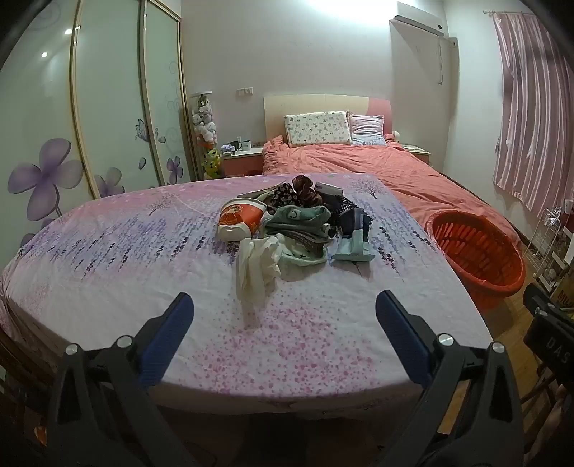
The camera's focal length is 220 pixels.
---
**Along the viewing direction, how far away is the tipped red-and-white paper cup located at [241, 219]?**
approx. 14.2 inches

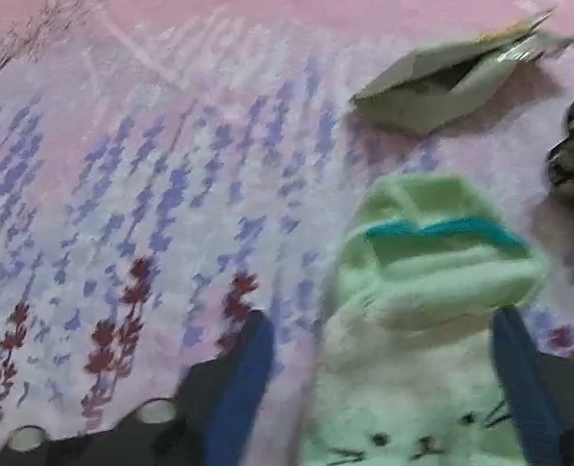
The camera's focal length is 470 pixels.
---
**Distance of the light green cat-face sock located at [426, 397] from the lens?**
approx. 4.9 inches

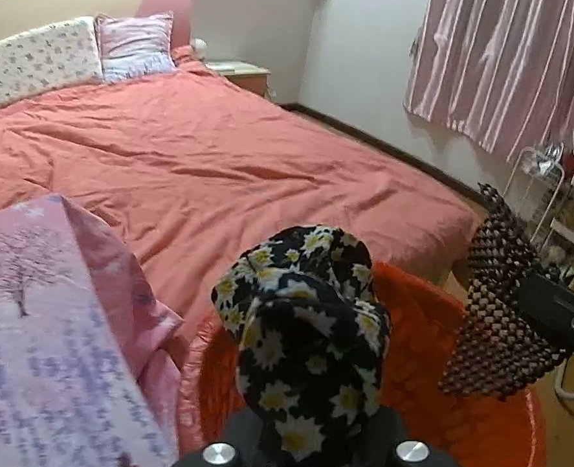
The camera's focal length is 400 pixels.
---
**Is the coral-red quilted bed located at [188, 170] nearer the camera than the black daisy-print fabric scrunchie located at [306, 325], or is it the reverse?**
the black daisy-print fabric scrunchie

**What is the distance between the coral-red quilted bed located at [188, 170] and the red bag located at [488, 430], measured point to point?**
approx. 37.6 inches

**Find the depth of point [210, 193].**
approx. 37.6 inches

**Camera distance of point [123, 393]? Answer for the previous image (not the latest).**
approx. 5.4 inches

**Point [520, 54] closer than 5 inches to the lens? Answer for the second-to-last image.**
no

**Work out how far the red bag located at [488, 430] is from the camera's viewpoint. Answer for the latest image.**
approx. 11.0 inches

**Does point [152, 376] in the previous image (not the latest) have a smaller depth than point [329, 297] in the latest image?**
no

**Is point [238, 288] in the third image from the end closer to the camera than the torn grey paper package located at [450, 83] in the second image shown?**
no

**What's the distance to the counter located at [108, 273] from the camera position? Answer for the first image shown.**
approx. 11.8 inches

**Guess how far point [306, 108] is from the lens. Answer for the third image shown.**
approx. 122.9 inches

